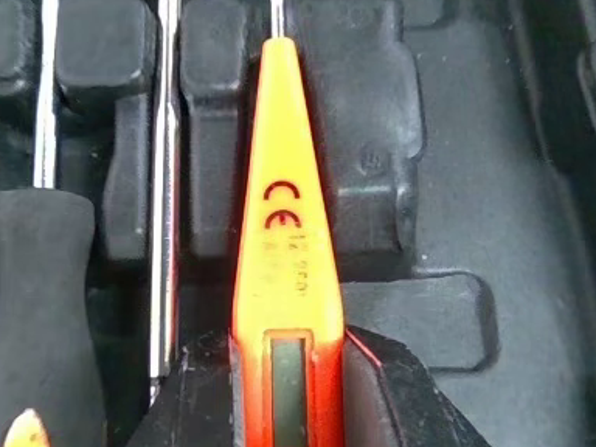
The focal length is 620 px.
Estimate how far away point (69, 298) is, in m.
0.099
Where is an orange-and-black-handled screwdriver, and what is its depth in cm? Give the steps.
Position in the image: (287, 329)
Edges: (233, 311), (342, 306)
Span in pixels = √((342 - 233)² + (311 - 306)²) = 109 px
Real span ≈ 1.7 cm
Depth = focal length · real span / span in pixels = 620 · 1.7 / 109 = 9.7 cm
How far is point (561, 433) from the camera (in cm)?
11.2
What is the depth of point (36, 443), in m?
0.091
